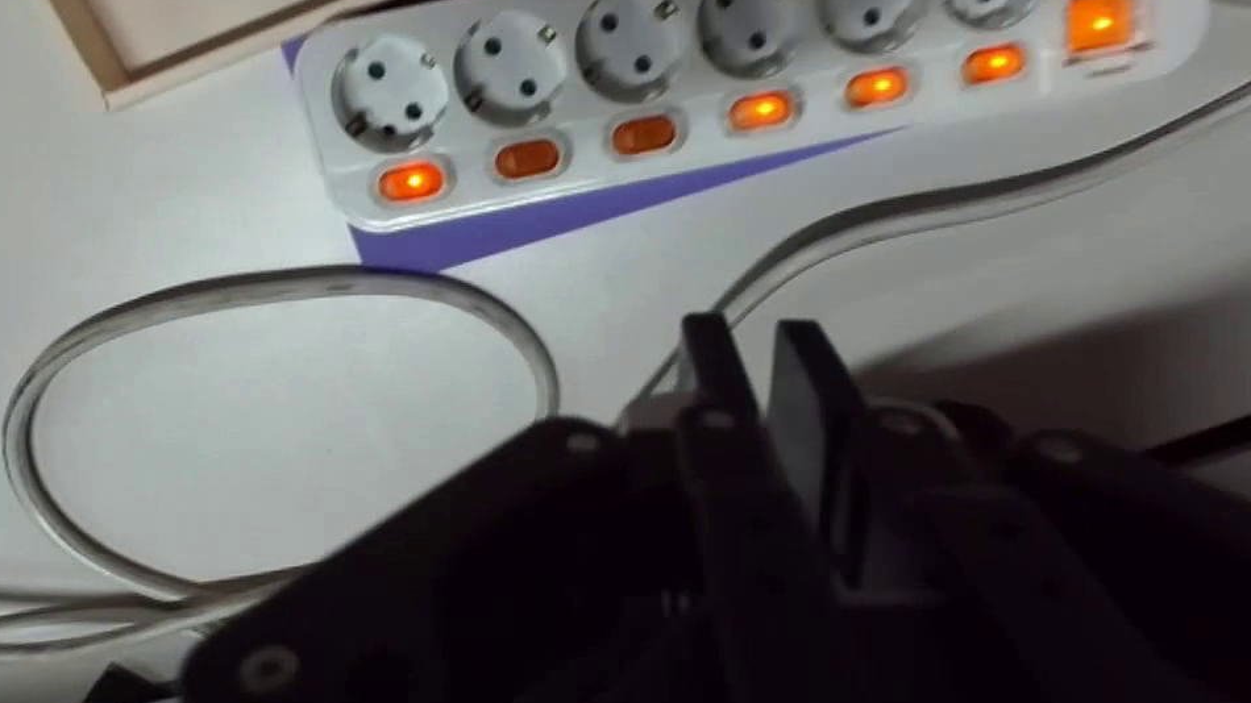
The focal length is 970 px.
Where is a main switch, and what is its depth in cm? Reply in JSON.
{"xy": [1101, 23], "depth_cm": 33.7}
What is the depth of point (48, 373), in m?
0.38
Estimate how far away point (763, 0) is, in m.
0.34
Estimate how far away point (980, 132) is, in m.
0.39
